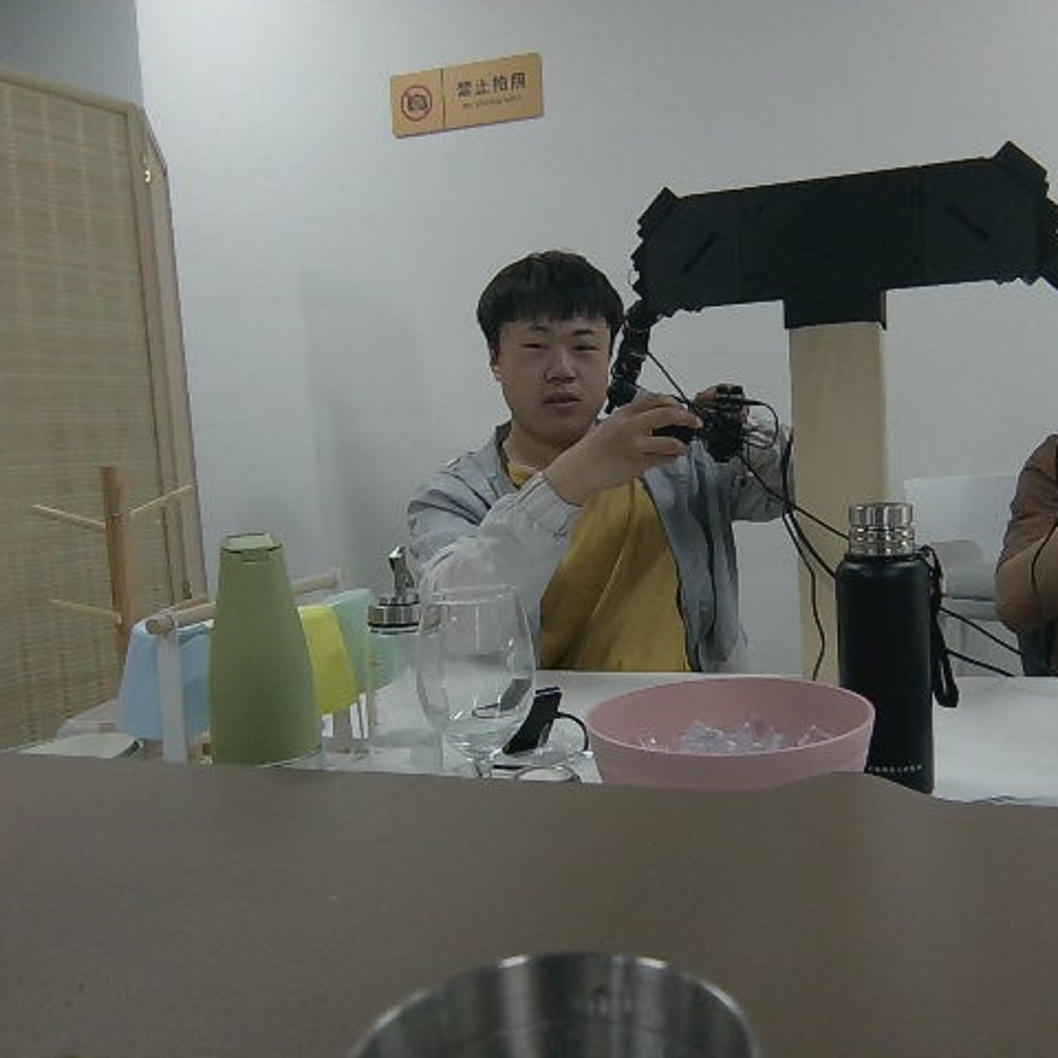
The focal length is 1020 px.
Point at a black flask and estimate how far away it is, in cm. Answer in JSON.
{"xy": [882, 578], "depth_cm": 76.2}
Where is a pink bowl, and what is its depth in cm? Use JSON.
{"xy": [794, 706], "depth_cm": 76.7}
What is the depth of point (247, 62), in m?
2.685
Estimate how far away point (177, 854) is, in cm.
48.5
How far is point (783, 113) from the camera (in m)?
2.347
